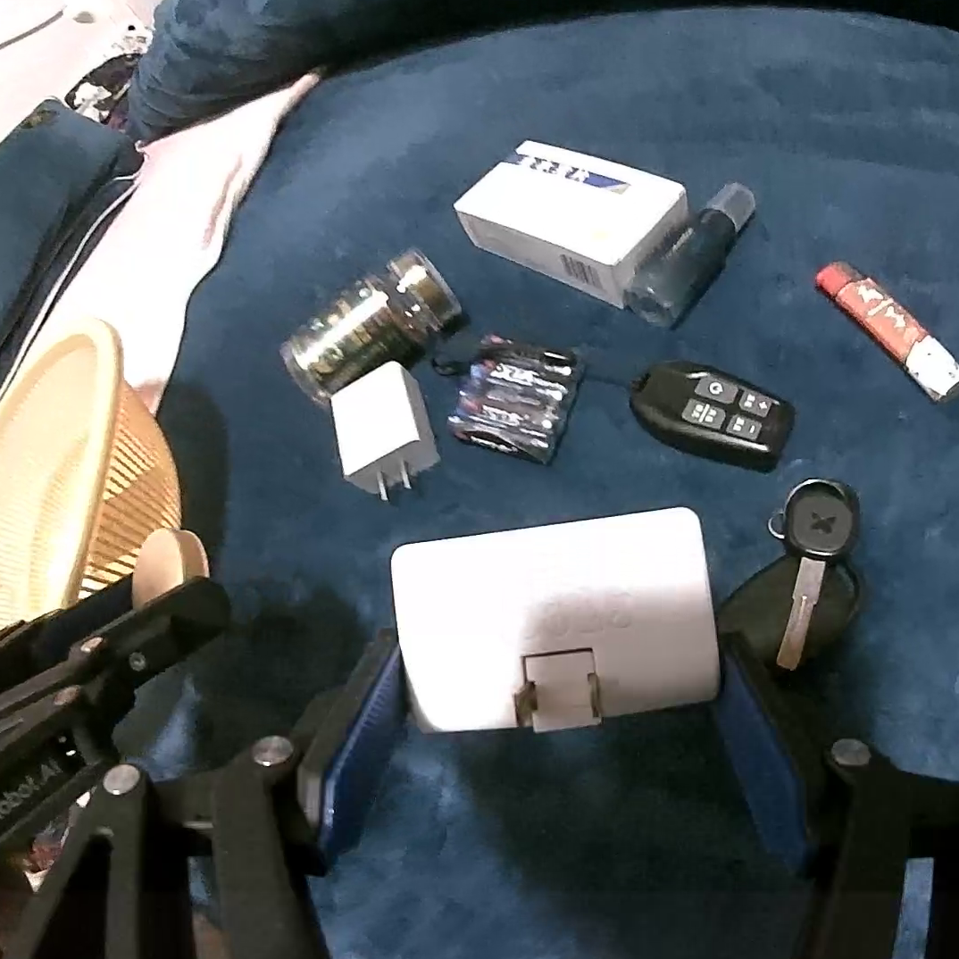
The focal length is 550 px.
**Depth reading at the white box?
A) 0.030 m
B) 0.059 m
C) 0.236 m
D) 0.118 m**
C

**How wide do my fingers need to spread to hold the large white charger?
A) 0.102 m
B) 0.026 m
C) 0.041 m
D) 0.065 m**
C

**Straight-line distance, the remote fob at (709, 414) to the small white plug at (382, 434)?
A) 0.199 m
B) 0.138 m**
B

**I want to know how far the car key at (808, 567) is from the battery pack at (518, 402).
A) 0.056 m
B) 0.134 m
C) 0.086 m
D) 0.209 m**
B

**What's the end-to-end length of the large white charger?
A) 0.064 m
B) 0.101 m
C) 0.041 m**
A

